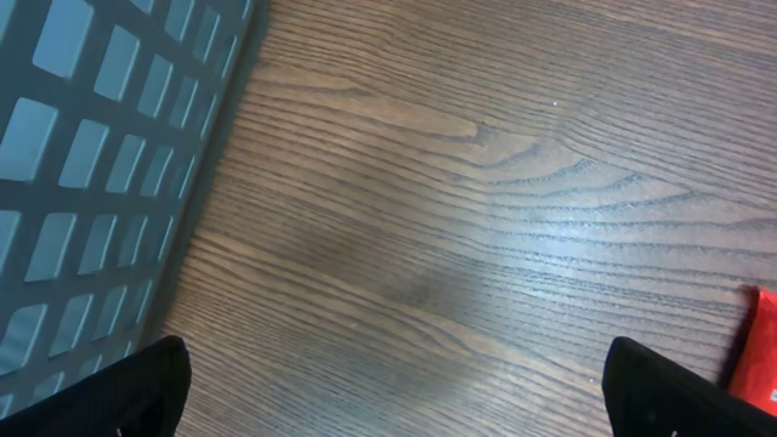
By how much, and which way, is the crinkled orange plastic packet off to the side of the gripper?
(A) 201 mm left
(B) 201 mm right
(B)
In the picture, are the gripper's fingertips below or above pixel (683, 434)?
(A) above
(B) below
(A)
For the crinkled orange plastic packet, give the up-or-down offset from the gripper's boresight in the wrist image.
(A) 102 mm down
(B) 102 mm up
(A)
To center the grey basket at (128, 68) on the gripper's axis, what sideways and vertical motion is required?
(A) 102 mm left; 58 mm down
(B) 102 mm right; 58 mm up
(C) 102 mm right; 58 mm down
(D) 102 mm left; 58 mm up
(D)
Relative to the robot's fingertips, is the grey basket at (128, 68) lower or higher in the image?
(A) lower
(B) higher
(B)
